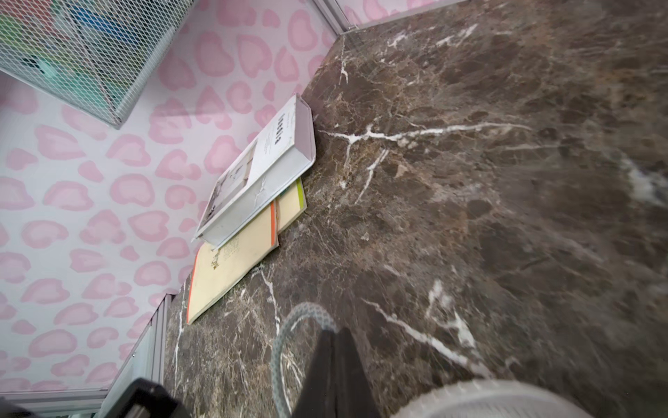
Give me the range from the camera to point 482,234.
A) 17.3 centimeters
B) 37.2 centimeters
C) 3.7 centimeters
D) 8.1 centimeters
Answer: A
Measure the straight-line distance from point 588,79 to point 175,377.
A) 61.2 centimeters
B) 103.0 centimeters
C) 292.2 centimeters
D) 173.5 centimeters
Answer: A
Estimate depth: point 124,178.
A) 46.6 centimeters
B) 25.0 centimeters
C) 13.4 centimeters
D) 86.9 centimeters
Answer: A
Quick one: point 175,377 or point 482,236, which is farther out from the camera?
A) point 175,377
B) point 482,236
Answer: A
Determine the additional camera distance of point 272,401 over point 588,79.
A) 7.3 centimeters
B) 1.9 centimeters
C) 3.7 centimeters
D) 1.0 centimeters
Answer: A
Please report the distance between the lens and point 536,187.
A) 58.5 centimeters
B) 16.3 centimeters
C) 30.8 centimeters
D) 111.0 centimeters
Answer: B
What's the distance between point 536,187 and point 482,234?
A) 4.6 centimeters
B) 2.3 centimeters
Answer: A
